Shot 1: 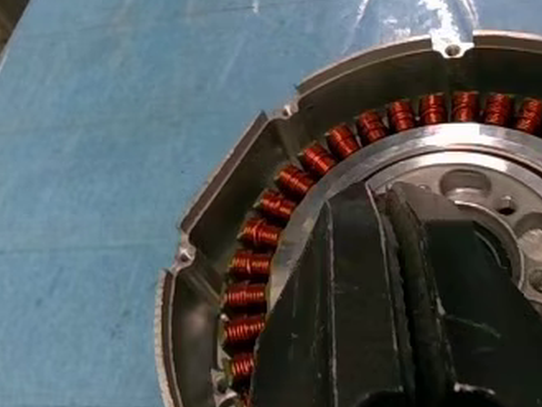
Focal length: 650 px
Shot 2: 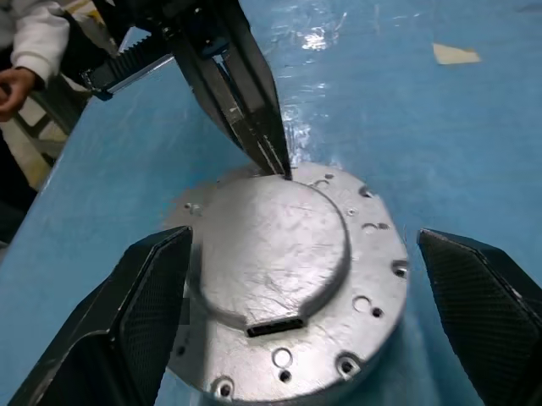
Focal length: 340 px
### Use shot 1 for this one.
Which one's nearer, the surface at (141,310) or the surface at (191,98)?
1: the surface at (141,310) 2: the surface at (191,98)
1

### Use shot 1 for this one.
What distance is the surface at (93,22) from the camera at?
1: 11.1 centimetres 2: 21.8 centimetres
2

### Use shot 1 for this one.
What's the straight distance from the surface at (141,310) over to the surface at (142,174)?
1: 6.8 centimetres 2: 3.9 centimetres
2

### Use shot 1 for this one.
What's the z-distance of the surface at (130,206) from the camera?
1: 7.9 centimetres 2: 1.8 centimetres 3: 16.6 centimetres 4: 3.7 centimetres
3

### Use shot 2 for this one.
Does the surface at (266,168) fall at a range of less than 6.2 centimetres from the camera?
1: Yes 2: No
2

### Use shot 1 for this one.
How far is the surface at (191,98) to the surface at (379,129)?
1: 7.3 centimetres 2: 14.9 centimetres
1

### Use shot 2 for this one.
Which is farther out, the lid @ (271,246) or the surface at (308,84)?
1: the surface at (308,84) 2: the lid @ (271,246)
1

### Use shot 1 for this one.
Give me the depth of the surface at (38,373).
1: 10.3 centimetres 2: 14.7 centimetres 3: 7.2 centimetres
2

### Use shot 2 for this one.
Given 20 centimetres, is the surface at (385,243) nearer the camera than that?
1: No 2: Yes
2

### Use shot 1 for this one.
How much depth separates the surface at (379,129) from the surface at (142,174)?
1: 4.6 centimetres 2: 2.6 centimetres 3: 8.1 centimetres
1

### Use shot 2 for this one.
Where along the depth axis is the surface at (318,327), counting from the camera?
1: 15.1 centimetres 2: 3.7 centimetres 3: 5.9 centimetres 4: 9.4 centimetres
4

